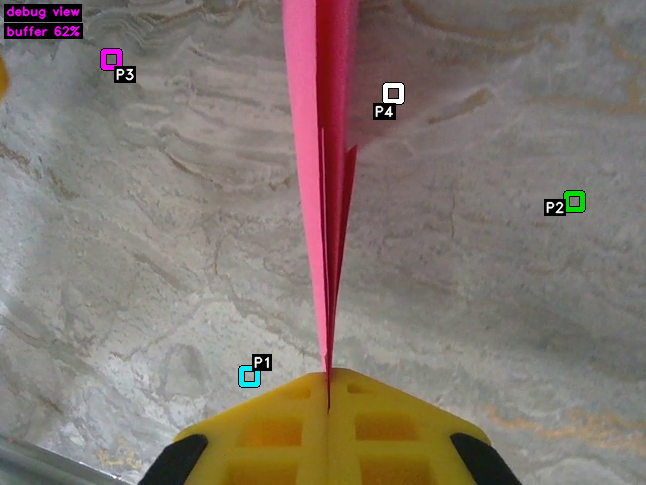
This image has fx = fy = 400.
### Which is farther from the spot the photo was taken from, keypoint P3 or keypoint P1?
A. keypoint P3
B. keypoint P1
A. keypoint P3

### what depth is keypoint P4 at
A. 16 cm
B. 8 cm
A. 16 cm

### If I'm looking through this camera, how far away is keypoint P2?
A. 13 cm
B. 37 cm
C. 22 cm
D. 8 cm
A. 13 cm

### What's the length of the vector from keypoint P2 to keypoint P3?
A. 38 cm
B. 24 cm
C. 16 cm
B. 24 cm

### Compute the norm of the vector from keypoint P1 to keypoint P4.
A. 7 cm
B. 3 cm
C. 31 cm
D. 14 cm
D. 14 cm

